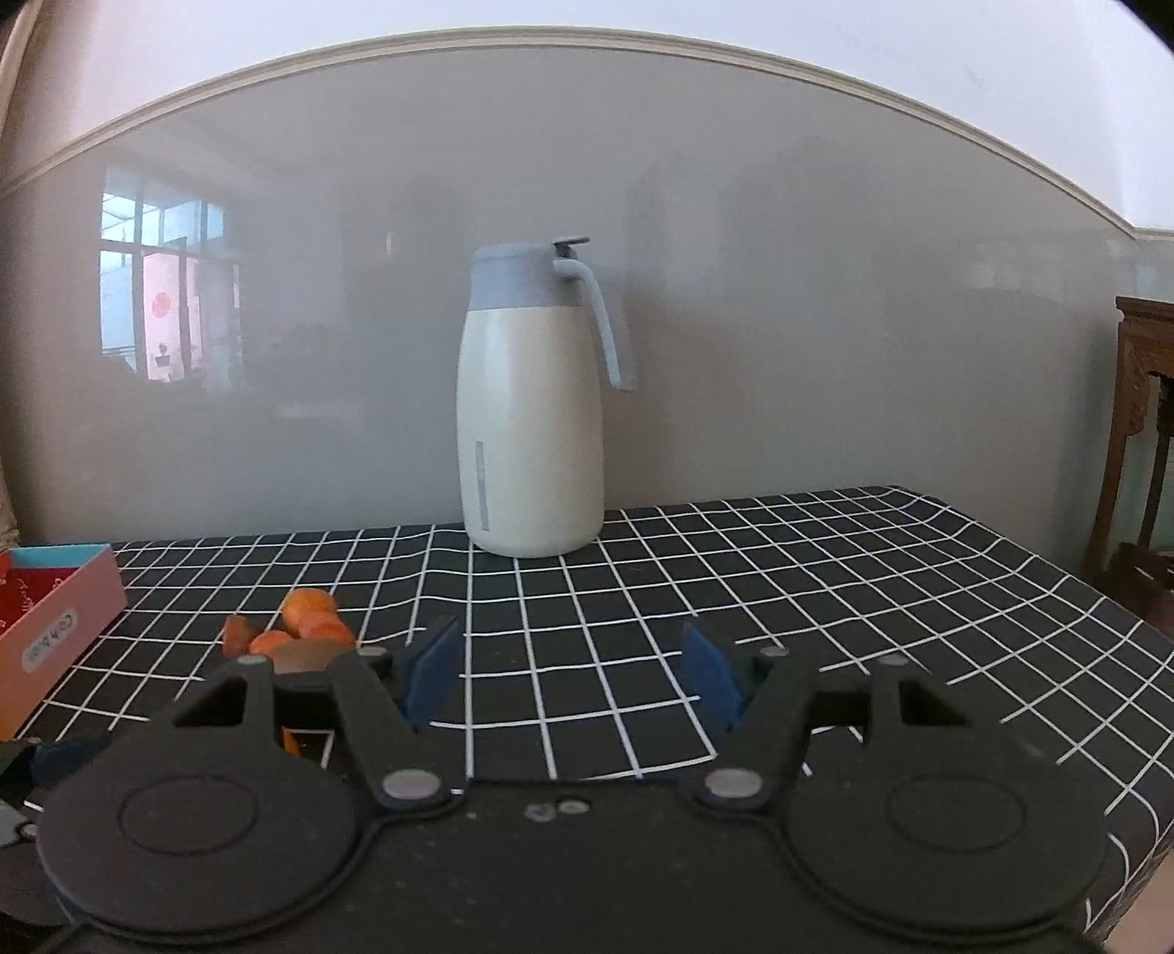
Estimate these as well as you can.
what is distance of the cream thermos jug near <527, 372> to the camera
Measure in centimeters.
Its depth is about 41.3 centimeters.
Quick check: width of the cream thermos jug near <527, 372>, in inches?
Something like 4.6 inches.
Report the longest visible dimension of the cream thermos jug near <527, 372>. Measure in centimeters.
Approximately 25.2 centimeters.
